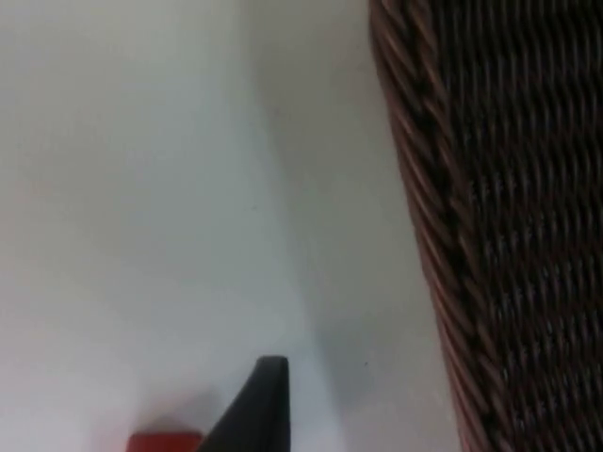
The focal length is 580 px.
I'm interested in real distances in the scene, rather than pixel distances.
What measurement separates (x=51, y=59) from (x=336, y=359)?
0.154 m

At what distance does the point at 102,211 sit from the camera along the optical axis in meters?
0.213

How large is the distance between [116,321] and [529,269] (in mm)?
161

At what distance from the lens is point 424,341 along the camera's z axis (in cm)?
24.0

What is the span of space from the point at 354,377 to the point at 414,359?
0.026 metres

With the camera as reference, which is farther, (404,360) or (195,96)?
(404,360)

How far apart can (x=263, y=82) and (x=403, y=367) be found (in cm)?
12.7

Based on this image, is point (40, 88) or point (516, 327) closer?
point (40, 88)

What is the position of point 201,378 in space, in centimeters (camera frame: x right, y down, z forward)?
(-4.0, 5.5, 22.3)

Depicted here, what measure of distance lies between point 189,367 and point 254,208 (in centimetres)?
6.6

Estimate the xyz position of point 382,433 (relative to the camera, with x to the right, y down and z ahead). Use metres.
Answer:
(0.032, 0.081, 0.239)

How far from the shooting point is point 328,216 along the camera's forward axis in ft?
0.749

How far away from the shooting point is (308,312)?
0.752 feet

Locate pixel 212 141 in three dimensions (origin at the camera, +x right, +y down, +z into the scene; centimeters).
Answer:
(-3.5, -3.6, 21.8)

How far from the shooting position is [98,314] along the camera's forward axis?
215 millimetres

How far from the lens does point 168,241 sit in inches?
8.56

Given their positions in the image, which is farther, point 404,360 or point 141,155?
point 404,360

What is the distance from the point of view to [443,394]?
24.2 centimetres

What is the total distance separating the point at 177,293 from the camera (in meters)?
0.219

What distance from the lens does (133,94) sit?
212 mm

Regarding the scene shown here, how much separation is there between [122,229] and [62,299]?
0.109 feet
